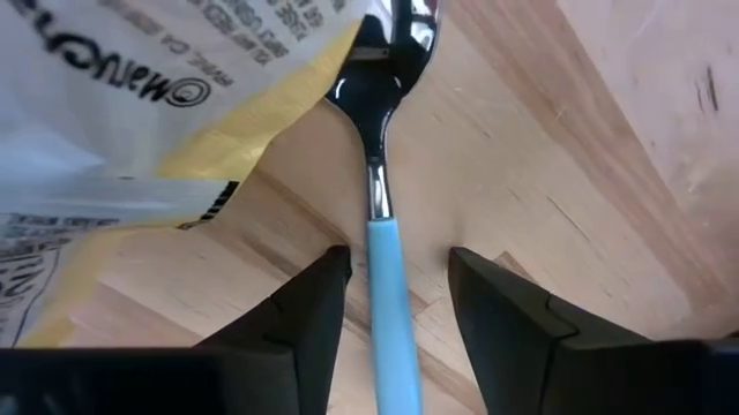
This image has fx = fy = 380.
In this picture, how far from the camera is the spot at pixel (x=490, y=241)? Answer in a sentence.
The distance between the lens and the spot at pixel (x=490, y=241) is 0.095 metres.
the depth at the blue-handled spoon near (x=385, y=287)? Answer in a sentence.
The blue-handled spoon near (x=385, y=287) appears at a camera distance of 0.094 metres.
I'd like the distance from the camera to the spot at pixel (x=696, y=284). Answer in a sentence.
The spot at pixel (x=696, y=284) lies at roughly 0.111 metres from the camera.
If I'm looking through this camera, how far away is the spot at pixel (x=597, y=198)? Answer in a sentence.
Looking through the camera, the spot at pixel (x=597, y=198) is about 0.091 metres away.
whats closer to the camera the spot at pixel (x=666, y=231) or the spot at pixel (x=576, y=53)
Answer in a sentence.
Of the spot at pixel (x=666, y=231) and the spot at pixel (x=576, y=53), the one in front from the camera's view is the spot at pixel (x=576, y=53).
